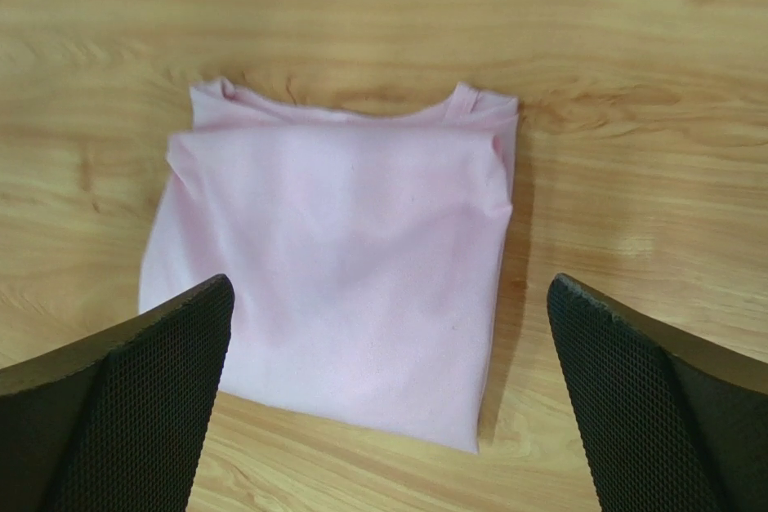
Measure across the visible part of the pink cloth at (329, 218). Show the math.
Physical span ≈ 19.2 cm
Edge pixels: (301, 412), (345, 112)
Span in pixels = sqrt((345 - 301)^2 + (412 - 112)^2) = 303 px
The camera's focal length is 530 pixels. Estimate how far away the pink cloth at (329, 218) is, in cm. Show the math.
Distance = focal length * physical span / span in pixels = 530 * 19.2 / 303 = 33.6 cm
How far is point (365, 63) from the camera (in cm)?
35.3
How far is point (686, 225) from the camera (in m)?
0.282
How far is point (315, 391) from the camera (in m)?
0.308
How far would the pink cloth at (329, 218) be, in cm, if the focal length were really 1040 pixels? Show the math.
Distance = focal length * physical span / span in pixels = 1040 * 19.2 / 303 = 65.9 cm
